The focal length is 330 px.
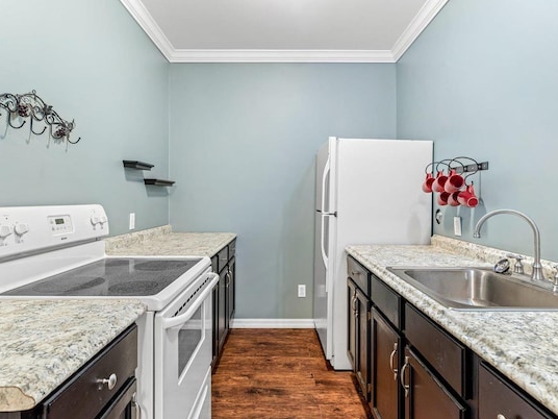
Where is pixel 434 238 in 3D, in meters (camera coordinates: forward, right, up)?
(2.21, 1.05, -0.19)

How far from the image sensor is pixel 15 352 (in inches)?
23.5

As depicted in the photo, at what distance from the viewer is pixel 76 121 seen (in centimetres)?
160

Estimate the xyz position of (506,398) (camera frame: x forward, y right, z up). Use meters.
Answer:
(0.67, 0.47, -0.39)

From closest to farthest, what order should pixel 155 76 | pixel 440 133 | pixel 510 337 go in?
1. pixel 510 337
2. pixel 440 133
3. pixel 155 76

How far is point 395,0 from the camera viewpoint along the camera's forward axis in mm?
2222

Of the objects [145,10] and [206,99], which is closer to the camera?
[145,10]

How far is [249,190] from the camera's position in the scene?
304cm

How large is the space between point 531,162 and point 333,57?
2.05m

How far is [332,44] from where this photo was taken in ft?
9.25

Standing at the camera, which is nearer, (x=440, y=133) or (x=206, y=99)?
(x=440, y=133)

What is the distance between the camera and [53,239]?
1278mm

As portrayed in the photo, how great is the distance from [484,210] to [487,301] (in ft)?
1.73

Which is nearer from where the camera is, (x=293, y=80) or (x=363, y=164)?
(x=363, y=164)

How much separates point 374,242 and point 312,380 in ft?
3.31

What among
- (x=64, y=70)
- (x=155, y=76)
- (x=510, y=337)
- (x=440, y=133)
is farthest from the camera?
(x=155, y=76)

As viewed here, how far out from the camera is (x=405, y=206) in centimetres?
226

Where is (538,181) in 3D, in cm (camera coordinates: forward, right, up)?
(137, 109, 12)

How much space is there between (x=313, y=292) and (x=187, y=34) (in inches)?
98.2

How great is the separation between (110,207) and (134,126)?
2.17 feet

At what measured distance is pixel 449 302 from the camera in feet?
3.28

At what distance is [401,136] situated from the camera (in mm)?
2925

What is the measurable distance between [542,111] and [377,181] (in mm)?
1007
